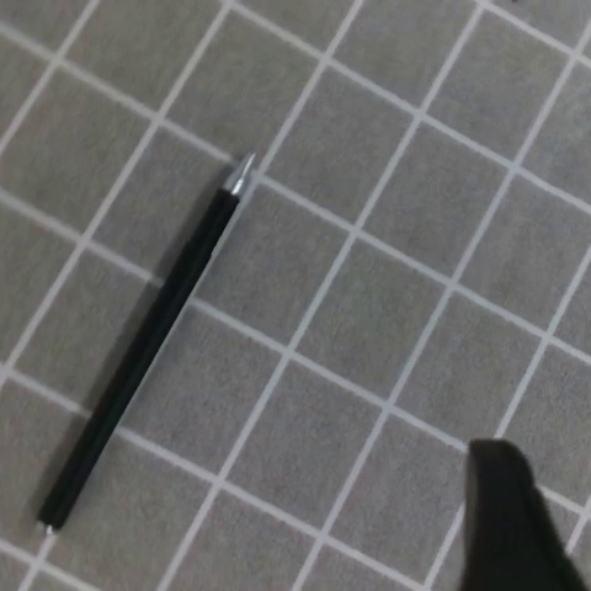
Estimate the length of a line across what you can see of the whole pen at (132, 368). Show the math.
Actual span ≈ 14.4 cm
Opposite edges: (44, 529), (250, 155)
Span in pixels = sqrt((250 - 44)^2 + (529 - 155)^2) = 427 px
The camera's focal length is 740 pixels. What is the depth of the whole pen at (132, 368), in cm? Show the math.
Distance from the camera = focal length * actual span / span in pixels = 740 * 14.4 / 427 = 25.0 cm
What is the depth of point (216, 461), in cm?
25.4
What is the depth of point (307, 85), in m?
0.272
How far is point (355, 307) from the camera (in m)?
0.264
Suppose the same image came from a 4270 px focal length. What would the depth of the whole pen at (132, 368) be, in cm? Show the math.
Distance from the camera = focal length * actual span / span in pixels = 4270 * 14.4 / 427 = 144.0 cm
